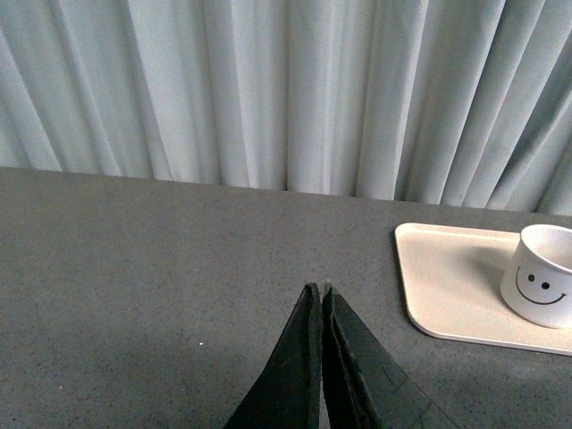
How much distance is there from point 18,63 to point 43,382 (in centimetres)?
56.0

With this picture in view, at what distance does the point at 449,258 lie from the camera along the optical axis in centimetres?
52.0

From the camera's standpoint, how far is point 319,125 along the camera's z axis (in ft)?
1.976

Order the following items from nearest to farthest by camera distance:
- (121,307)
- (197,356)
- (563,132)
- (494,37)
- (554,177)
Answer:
(197,356)
(121,307)
(494,37)
(563,132)
(554,177)

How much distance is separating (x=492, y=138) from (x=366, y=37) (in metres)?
0.261

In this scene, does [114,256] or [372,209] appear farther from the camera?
[372,209]

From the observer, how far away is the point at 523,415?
1.042 feet

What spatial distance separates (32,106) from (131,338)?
1.752 feet

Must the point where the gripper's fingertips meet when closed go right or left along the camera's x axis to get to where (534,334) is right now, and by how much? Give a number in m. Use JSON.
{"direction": "right", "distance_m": 0.269}

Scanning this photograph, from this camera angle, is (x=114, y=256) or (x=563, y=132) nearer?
(x=114, y=256)

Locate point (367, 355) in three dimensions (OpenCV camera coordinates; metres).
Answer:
(0.016, 0.027, 0.071)

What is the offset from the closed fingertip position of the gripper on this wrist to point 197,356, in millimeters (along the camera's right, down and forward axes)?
(-99, 120, 265)

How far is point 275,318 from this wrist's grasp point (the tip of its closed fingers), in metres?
0.326

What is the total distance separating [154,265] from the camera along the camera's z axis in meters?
0.494

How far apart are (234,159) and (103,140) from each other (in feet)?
0.842

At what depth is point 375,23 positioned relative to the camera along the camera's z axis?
52.2cm

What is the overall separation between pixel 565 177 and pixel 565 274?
1.152 ft

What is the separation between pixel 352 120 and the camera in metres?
0.618

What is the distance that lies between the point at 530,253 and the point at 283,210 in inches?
14.69

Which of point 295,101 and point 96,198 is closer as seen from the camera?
point 295,101

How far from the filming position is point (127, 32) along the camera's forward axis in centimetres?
54.4

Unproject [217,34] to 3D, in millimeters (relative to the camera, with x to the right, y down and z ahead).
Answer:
(-104, -282, 539)

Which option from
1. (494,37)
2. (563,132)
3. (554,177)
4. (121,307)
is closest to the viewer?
(121,307)

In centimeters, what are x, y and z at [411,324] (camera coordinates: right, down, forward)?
(14.5, 12.1, 40.9)

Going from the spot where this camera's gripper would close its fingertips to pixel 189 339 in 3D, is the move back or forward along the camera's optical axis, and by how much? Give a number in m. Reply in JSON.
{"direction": "forward", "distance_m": 0.283}

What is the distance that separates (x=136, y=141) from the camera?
69.3cm

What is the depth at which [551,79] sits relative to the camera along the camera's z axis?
0.521 meters
